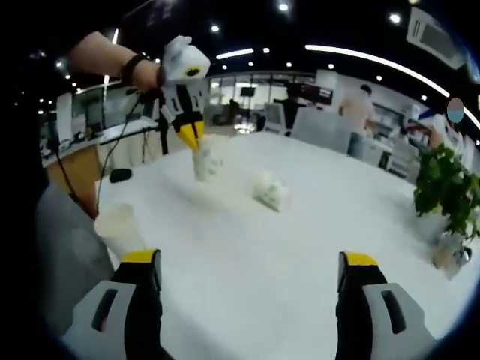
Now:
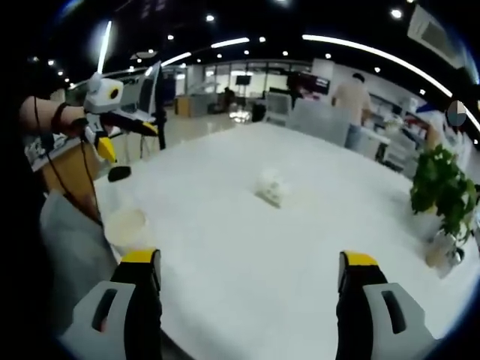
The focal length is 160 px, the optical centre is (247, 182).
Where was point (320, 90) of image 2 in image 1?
[323, 100]
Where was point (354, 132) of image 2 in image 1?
[357, 141]
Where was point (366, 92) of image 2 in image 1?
[370, 102]
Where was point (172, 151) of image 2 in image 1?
[173, 156]
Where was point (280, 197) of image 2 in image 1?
[278, 200]
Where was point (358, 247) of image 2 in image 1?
[359, 249]
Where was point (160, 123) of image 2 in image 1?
[163, 129]
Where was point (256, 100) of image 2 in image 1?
[260, 112]
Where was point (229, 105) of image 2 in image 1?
[234, 117]
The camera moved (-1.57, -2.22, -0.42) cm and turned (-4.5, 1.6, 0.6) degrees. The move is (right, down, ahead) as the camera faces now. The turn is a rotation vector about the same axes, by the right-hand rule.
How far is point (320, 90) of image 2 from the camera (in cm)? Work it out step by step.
In image 1: (323, 100)
Lens distortion: too large to triangulate
Depth by eye ≈ 237.8 cm
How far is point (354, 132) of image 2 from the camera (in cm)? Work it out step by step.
In image 1: (357, 141)
Lens distortion: too large to triangulate
Depth by eye ≈ 193.7 cm
